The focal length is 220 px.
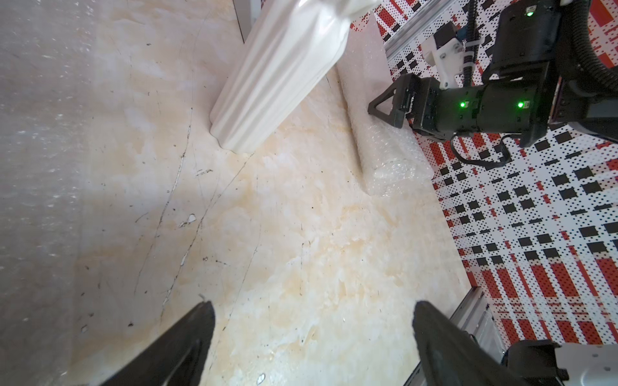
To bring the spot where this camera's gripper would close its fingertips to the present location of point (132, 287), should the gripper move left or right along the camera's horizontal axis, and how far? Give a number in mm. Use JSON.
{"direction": "left", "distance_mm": 127}

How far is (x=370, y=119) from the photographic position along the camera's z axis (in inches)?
14.57

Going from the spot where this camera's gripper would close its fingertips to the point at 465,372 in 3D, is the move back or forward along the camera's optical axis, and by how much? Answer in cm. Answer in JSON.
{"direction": "back", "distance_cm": 3.1}

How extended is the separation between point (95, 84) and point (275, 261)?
0.690 ft

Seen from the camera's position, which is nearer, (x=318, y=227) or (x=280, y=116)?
(x=280, y=116)

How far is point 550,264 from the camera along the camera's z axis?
49.4 centimetres

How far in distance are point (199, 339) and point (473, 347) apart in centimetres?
9.6

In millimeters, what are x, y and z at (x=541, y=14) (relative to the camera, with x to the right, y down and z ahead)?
(231, -167, 217)

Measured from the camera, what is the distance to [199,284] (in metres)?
0.178

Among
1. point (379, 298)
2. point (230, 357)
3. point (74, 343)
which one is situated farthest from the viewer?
point (379, 298)

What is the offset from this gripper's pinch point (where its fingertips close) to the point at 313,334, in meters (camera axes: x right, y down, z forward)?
(0.002, 0.090, 0.132)

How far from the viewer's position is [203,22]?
0.269 meters

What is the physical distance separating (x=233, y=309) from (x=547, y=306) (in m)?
0.702

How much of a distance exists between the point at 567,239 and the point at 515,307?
0.191 meters

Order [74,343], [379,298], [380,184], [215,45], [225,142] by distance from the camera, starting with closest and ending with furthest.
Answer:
[74,343] < [225,142] < [215,45] < [379,298] < [380,184]

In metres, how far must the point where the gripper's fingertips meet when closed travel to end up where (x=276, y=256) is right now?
0.141

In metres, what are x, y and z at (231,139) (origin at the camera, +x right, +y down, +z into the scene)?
(-0.081, -0.049, 0.219)

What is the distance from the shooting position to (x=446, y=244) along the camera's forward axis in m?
0.529

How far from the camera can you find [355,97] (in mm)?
399

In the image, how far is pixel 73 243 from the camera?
0.462ft

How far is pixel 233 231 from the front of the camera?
21.0cm

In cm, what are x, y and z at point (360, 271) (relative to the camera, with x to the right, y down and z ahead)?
(6.8, 10.6, 30.4)

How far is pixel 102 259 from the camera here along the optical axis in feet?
0.482

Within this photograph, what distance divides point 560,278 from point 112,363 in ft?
2.524

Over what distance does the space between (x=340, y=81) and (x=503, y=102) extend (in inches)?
11.15

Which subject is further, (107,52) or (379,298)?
(379,298)

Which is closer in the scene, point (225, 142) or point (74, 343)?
point (74, 343)
